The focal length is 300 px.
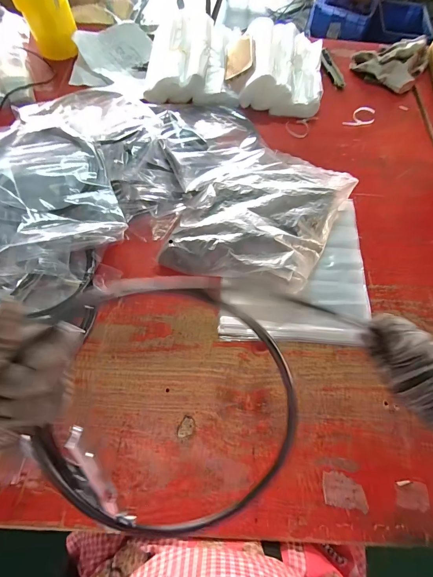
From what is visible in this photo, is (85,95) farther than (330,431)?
Yes

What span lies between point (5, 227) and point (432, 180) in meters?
0.85

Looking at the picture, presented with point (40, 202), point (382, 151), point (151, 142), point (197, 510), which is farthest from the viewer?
point (382, 151)

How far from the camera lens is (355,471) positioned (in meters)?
0.43

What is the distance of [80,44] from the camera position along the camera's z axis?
0.76 meters

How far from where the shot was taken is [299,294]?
54.8 cm

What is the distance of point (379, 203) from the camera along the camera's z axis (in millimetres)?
645

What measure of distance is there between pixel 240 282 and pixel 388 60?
2.445 feet

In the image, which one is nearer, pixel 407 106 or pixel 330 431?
pixel 330 431

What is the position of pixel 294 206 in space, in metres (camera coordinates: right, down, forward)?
(0.145, -0.154, 0.559)

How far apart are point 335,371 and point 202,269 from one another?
283 millimetres

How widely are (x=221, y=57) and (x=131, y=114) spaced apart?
0.35 metres

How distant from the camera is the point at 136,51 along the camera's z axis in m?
0.81

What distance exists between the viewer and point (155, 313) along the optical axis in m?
0.53

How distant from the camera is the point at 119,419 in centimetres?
45.4

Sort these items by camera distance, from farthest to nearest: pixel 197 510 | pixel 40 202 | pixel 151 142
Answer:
1. pixel 151 142
2. pixel 40 202
3. pixel 197 510

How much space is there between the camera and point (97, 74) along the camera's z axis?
76.7 cm

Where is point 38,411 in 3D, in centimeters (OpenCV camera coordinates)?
(-13.9, 9.6, 23.4)

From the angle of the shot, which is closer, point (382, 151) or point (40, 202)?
point (40, 202)

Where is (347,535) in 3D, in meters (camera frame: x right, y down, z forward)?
(0.174, 0.329, 0.398)

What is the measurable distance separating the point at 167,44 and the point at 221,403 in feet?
2.75

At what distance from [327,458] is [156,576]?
266 mm

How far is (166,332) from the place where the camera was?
516mm
